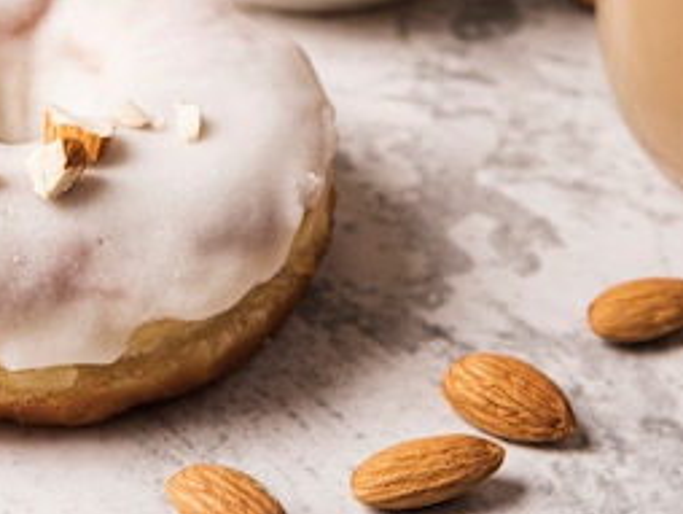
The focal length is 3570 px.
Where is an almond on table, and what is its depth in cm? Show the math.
Pixel: (426, 472)
Edges: (353, 491), (504, 453)
Span in pixels = √((504 − 353)² + (491 − 453)²) = 156 px
Physical span ≈ 2.1 cm
Depth = focal length × physical span / span in pixels = 3570 × 2.1 / 156 = 48.1 cm
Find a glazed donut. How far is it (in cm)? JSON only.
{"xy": [30, 184], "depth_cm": 49.0}
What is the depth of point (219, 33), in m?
0.52
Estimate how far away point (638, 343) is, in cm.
50.6
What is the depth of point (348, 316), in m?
0.51
